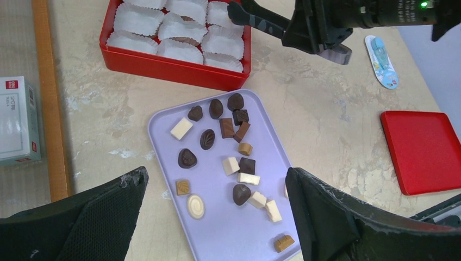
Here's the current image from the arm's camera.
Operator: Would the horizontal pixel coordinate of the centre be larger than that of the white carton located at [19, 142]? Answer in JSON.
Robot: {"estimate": "yes"}
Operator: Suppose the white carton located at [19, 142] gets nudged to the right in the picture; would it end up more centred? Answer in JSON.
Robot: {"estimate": "yes"}
